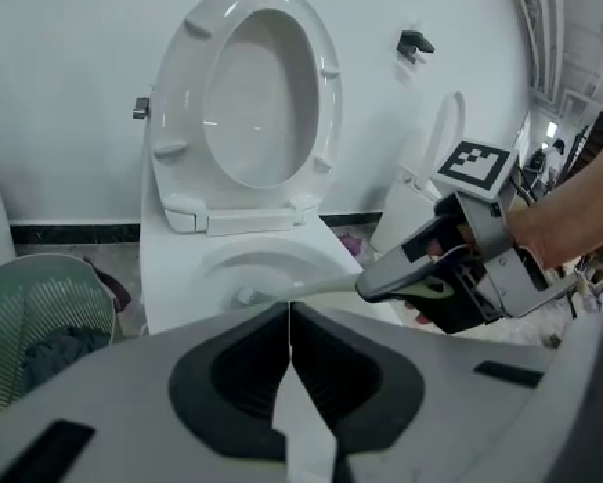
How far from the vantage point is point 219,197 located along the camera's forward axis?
32.9cm

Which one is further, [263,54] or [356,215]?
[356,215]

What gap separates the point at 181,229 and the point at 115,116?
0.501 metres

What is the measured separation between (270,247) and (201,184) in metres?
0.177

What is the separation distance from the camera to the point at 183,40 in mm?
182

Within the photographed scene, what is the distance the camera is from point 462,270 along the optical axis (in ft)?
0.592

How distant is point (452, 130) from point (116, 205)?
1678 millimetres

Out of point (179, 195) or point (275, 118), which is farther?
point (275, 118)

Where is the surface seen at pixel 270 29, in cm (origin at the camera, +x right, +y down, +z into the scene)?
(-4.9, -37.1, 25.1)

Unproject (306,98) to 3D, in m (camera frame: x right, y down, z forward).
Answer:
(0.013, -0.273, 0.343)

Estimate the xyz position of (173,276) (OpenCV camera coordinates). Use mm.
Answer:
(-175, 53, 262)

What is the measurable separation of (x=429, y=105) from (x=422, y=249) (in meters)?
1.342

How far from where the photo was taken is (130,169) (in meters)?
0.536

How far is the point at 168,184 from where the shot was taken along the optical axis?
0.874 feet

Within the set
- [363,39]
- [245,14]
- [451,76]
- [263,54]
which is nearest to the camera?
[245,14]

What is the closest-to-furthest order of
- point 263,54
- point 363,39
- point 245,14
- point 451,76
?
point 245,14
point 263,54
point 363,39
point 451,76

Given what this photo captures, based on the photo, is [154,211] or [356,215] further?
[356,215]

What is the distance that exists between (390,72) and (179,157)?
1.035 meters

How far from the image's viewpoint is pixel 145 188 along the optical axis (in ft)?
0.970

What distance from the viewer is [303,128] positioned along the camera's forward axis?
369 mm

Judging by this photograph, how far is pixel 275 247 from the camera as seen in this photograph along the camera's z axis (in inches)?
16.27

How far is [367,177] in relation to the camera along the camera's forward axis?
1.169m

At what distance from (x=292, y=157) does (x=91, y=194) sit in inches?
28.21
